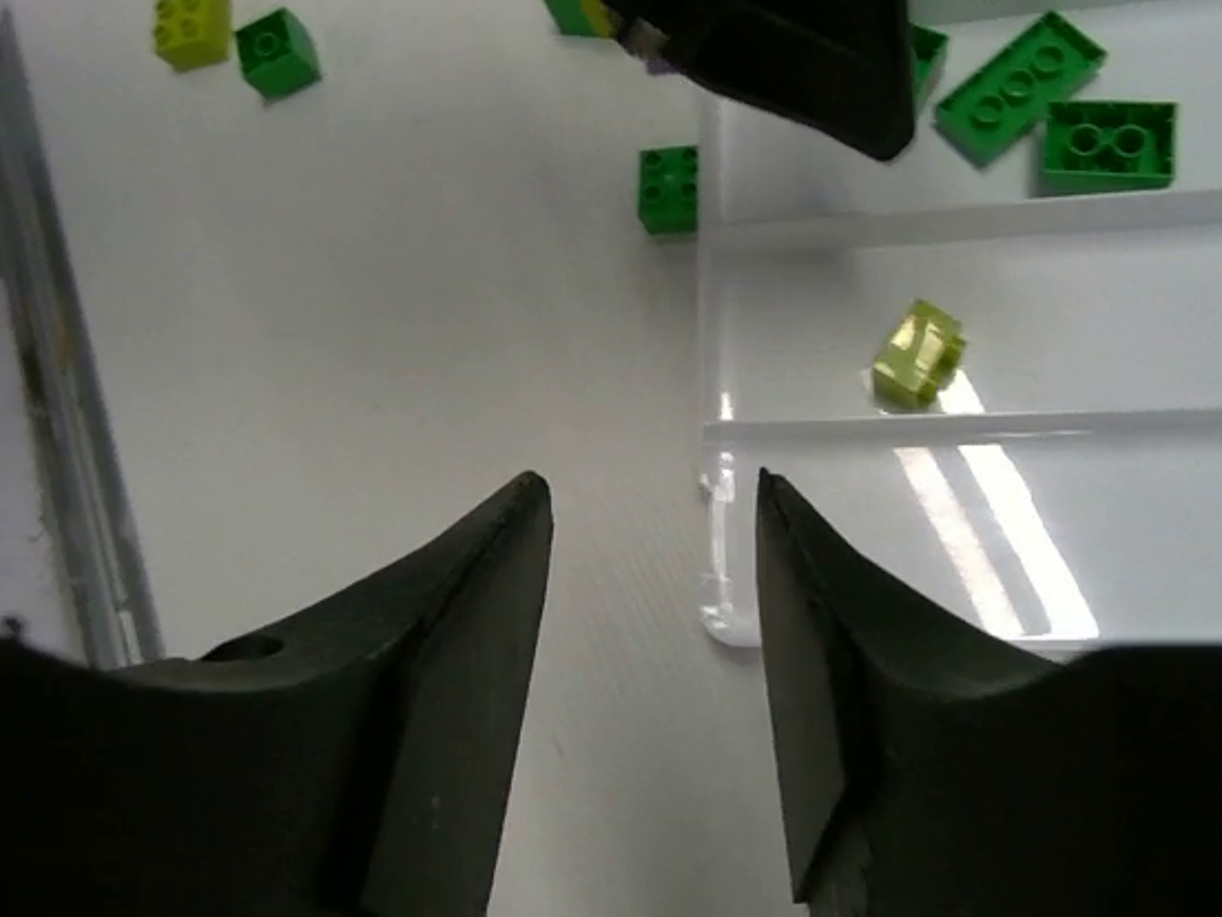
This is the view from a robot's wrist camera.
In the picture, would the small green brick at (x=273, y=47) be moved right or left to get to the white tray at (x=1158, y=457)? right
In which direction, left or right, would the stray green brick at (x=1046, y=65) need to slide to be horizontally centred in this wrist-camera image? left
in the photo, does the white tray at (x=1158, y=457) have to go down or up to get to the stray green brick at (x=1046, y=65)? up
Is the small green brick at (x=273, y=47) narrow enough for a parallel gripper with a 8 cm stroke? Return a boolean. true
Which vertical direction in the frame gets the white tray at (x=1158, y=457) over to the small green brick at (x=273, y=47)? up
